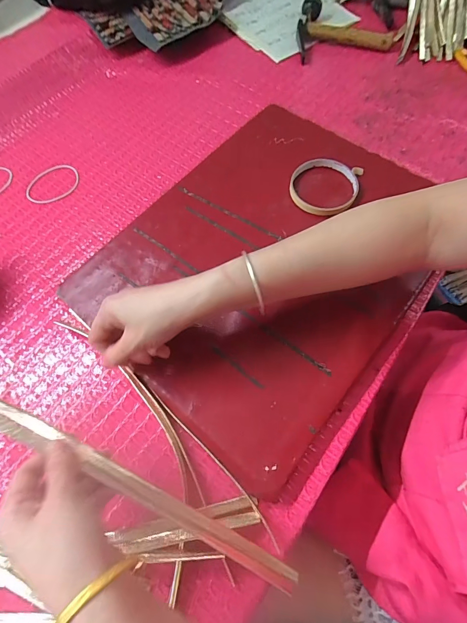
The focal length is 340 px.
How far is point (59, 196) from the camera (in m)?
0.463
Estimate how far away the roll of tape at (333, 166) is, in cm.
41.2
